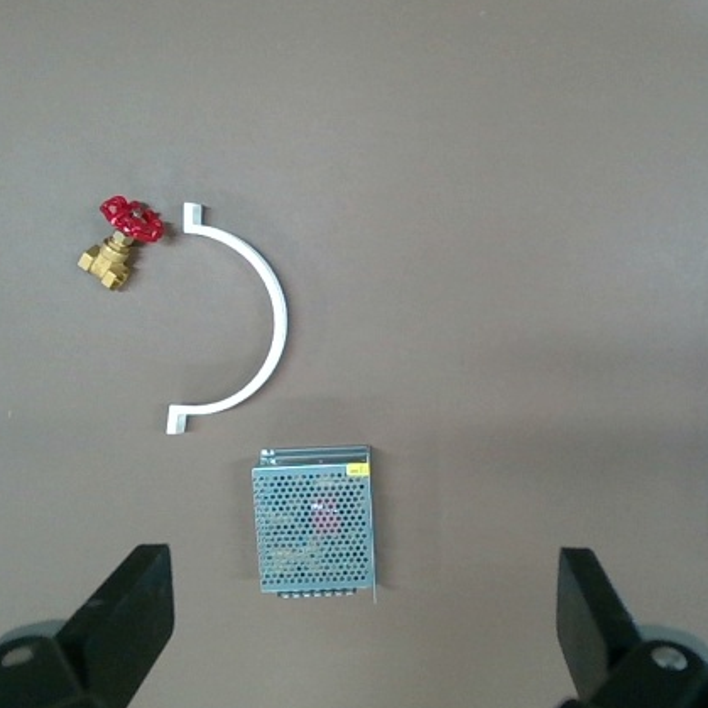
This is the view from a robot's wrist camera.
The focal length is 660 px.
Tell me the end-effector-frame translation to the red-handled brass valve. (in centimeters) left by 21.0 cm; up by 12.1 cm; forward by 37.8 cm
What's the along-axis gap between the gripper tips and the perforated metal power supply box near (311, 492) (centimeters)? 37.8 cm
Where's the perforated metal power supply box relative to the claw, left or right? left
